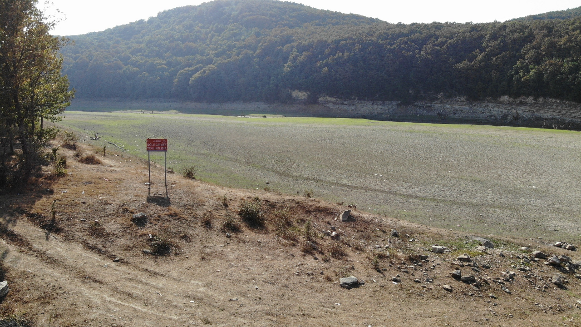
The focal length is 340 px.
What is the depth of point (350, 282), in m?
6.555
